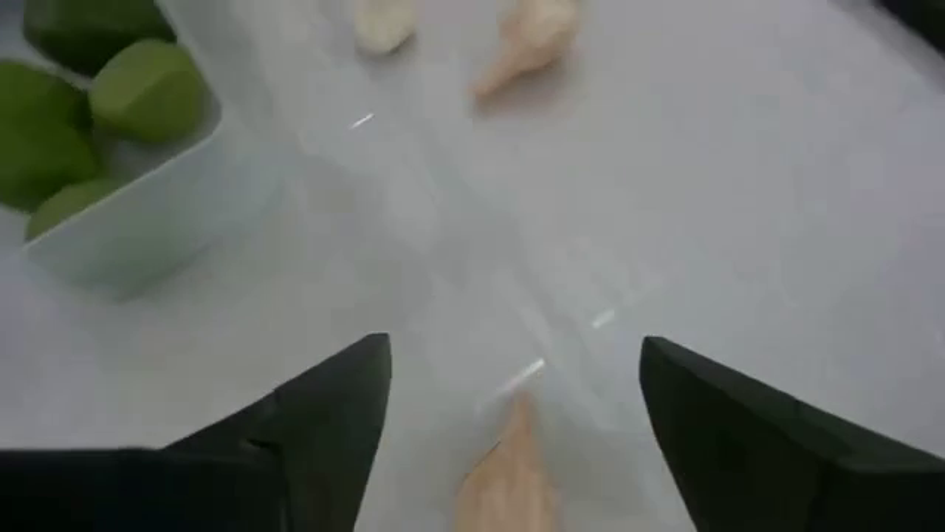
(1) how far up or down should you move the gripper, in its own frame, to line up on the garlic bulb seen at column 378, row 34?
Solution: 8.5 cm up
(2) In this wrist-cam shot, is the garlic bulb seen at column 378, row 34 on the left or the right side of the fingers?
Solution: left
